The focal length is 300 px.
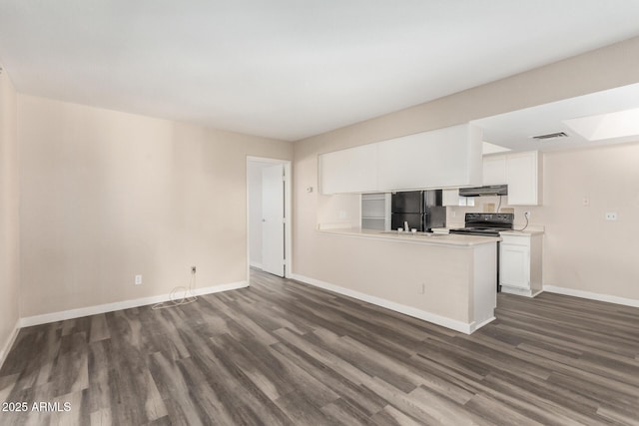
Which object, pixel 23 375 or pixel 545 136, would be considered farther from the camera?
pixel 545 136

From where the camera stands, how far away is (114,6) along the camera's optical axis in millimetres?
1784

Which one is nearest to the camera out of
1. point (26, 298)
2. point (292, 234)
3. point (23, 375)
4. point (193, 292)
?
point (23, 375)

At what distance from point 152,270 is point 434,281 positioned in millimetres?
3552

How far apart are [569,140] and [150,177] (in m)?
5.41

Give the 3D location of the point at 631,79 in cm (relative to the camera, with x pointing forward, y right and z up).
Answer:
(215, 221, 95)

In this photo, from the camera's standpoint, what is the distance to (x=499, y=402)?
1979 mm

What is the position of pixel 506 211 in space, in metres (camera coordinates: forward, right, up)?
(5.09, 3.15, 0.03)

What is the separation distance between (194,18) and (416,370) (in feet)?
9.63

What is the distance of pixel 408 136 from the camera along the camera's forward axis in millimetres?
3686

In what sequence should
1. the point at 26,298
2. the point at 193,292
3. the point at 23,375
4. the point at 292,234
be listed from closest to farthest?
1. the point at 23,375
2. the point at 26,298
3. the point at 193,292
4. the point at 292,234

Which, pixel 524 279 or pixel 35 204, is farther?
pixel 524 279

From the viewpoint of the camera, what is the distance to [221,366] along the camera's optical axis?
2.43m

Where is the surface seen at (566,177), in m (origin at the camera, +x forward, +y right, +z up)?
(4.49, 3.67, 0.53)

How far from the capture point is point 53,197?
336cm

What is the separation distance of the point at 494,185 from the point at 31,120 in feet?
20.5

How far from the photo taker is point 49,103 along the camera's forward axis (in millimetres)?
3332

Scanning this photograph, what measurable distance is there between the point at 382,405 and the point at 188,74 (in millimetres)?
3021

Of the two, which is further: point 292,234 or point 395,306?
point 292,234

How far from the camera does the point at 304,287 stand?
4.81 meters

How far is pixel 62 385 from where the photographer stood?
2160 mm

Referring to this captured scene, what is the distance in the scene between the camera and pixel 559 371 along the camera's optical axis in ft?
7.73

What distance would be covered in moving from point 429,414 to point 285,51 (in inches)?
106
